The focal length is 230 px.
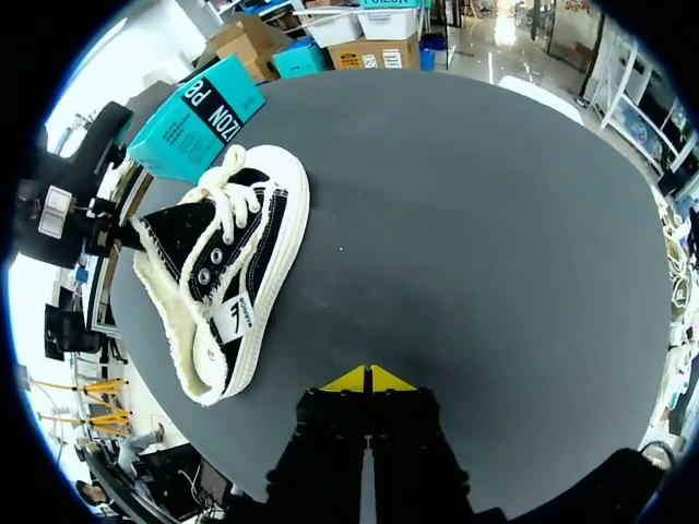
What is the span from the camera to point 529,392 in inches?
5.54

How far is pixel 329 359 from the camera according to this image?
0.184m

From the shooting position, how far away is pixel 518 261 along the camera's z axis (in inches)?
6.78

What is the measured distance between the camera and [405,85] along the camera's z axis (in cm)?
27.1

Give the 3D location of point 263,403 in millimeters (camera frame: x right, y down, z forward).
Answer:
(-97, 121, 183)

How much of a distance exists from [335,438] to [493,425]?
159mm

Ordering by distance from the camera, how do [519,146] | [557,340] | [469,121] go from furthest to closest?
[469,121], [519,146], [557,340]

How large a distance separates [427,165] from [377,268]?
12.5 cm

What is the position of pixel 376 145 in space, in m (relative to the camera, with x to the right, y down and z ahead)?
(0.014, -0.155, 0.237)

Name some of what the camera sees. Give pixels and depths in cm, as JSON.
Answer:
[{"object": "shoe", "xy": [235, 274], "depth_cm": 15.5}]

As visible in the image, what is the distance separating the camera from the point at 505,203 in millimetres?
188

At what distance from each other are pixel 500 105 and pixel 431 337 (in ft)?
1.149

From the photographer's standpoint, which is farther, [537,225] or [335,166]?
[335,166]

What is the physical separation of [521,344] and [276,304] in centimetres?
22.3

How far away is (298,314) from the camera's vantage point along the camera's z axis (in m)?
0.200

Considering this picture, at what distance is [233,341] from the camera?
0.502 ft

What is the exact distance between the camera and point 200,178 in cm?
30.6

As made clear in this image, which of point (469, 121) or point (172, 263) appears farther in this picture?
point (469, 121)
